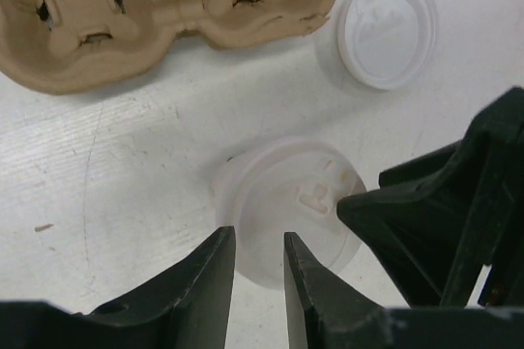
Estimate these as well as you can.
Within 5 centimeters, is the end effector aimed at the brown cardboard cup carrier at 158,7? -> no
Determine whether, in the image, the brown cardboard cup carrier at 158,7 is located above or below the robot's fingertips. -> In the image, the brown cardboard cup carrier at 158,7 is above the robot's fingertips.
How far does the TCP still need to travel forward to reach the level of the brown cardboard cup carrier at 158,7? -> Around 5.6 inches forward.
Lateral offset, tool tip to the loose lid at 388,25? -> 4.0 inches to the right, roughly.
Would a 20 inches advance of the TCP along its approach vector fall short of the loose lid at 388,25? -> no
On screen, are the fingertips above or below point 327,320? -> In the image, the fingertips are above point 327,320.
